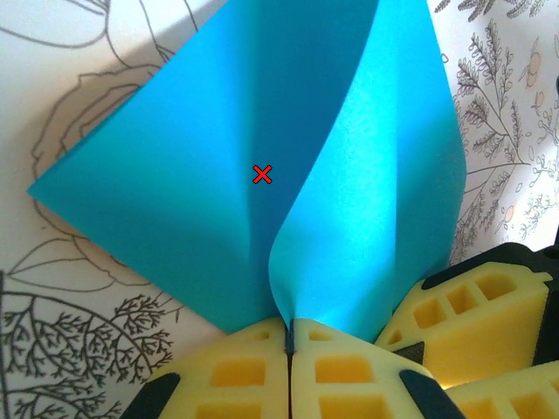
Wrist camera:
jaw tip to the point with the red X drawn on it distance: 0.047 m
